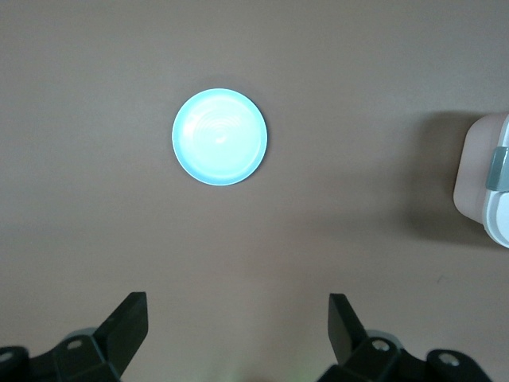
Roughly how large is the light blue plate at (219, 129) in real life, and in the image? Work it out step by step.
Physical span ~ 18.4 cm
Edges: (219, 88), (219, 185)
Span in the image = 185 - 88 = 97 px
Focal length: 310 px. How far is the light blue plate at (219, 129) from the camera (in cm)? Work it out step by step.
Distance from the camera = focal length * physical span / span in the image = 310 * 18.4 / 97 = 58.8 cm
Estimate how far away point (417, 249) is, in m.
0.627
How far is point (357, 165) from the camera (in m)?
0.607
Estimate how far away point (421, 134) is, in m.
0.589
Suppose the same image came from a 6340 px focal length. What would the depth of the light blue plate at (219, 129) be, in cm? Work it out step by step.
Distance from the camera = focal length * physical span / span in the image = 6340 * 18.4 / 97 = 1202.6 cm
